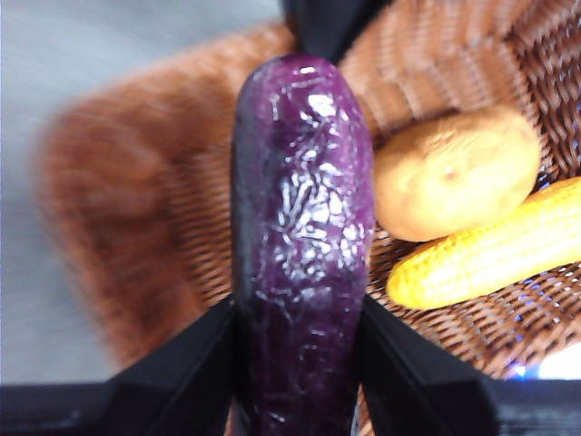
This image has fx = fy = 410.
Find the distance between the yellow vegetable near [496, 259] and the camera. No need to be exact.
9 inches
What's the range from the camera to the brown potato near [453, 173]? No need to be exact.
8 inches
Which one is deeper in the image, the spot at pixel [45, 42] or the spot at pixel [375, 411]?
the spot at pixel [45, 42]
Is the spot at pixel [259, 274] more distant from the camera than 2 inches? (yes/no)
yes
